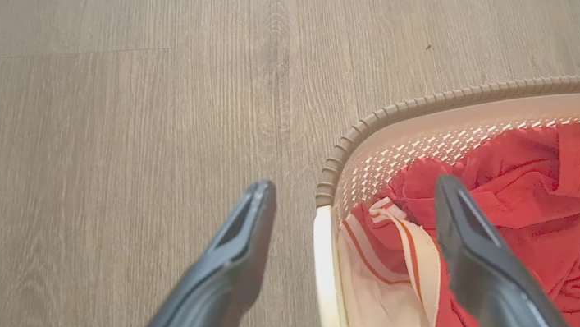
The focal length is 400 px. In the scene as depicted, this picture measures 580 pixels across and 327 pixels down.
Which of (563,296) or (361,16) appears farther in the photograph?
(361,16)

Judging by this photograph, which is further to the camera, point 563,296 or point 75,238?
point 75,238

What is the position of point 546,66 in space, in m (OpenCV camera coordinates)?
(0.295, -0.112, 0.415)

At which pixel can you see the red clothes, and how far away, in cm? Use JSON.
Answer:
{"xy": [541, 201], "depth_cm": 28.7}

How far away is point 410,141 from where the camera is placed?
289mm

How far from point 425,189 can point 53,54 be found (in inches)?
15.85

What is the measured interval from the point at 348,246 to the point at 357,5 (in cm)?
28.7

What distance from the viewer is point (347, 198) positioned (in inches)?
11.66

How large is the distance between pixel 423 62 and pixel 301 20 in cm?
14.6

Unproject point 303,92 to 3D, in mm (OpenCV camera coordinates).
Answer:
(14, -76, 427)

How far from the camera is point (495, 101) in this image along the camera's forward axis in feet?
0.87

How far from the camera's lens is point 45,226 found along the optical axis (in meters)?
0.41

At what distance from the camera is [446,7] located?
17.47 inches

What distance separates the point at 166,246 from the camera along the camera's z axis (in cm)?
39.1

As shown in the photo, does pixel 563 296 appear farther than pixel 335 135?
No

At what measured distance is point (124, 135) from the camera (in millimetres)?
426

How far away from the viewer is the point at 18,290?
0.39 m

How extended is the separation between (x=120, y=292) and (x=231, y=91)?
0.21 m
